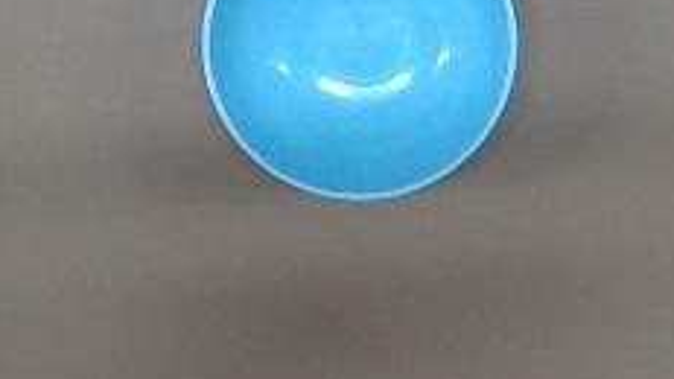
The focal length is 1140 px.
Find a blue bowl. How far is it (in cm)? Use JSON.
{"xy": [357, 48], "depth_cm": 52.3}
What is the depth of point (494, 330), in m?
0.563
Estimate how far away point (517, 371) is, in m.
0.567
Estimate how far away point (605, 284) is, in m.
0.559
